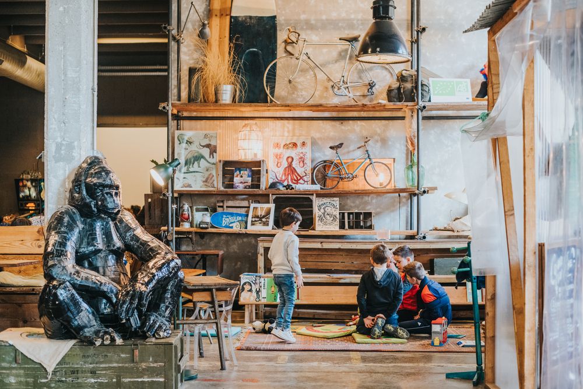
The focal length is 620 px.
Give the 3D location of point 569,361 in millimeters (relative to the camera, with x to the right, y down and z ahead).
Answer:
(1374, 827, 3059)

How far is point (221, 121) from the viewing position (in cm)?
766

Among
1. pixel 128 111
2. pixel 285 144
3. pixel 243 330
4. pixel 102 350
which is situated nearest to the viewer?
pixel 102 350

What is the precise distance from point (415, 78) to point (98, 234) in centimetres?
465

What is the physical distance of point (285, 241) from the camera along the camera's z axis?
596 cm

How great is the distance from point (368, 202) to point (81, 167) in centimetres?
439

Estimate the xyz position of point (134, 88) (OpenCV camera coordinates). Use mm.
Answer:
(-3078, -2086, 12164)

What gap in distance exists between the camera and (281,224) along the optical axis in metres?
6.06

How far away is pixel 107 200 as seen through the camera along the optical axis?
392cm

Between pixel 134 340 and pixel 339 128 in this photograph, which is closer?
pixel 134 340

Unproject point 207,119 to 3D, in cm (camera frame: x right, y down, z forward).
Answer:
(-104, -93, 768)

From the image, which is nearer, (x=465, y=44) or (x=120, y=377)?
(x=120, y=377)

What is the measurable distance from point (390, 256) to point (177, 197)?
2.84 metres

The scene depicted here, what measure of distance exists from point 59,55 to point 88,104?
0.38m

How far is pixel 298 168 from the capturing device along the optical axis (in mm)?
7570

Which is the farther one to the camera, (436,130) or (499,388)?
(436,130)

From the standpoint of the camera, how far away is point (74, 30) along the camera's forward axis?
4348 millimetres

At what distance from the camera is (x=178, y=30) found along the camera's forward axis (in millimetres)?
7164

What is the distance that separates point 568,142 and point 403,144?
15.2 feet

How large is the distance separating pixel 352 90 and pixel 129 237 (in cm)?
439

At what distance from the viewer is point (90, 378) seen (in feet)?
12.0

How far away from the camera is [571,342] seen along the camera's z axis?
3045mm

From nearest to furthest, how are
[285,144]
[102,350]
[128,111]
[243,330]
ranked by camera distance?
1. [102,350]
2. [243,330]
3. [285,144]
4. [128,111]
